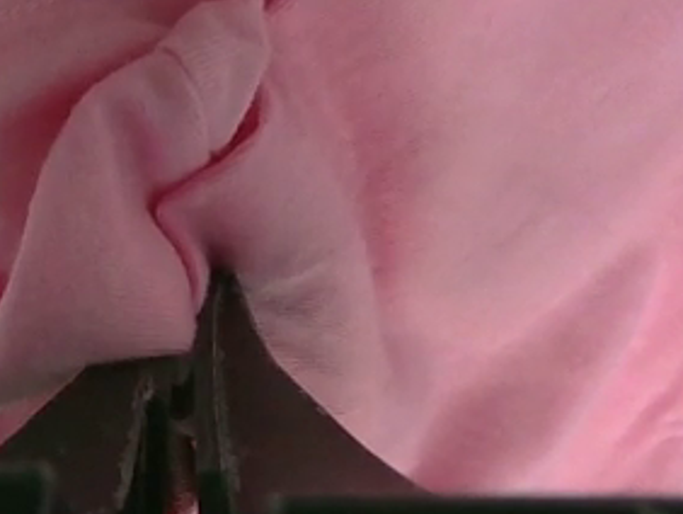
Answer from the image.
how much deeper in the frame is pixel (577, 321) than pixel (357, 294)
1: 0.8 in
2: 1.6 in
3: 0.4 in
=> 2
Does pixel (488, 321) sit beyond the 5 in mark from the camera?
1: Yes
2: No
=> 1
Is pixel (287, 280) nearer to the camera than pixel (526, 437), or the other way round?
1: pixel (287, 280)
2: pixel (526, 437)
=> 1
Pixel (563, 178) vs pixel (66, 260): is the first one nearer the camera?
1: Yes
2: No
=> 2
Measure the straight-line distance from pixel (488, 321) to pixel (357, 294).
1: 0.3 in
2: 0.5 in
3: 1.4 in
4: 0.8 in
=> 3
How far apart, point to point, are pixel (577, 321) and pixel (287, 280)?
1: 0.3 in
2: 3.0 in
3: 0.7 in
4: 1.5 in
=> 2
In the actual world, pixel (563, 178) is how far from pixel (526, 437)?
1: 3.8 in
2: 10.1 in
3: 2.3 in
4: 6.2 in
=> 3
